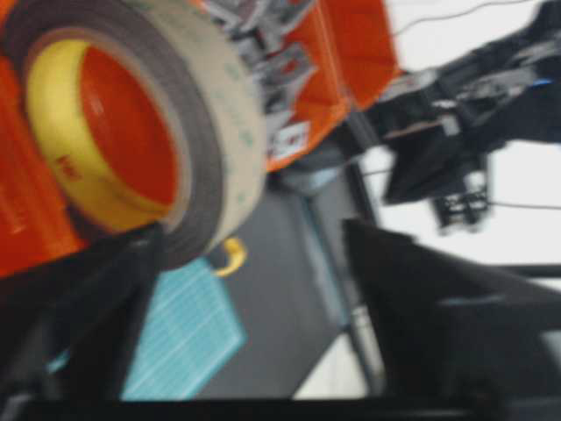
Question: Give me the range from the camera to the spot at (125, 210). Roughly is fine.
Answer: 10 in

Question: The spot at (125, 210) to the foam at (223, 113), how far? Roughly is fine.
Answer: 3 in

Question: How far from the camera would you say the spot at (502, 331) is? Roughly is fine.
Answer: 4 in

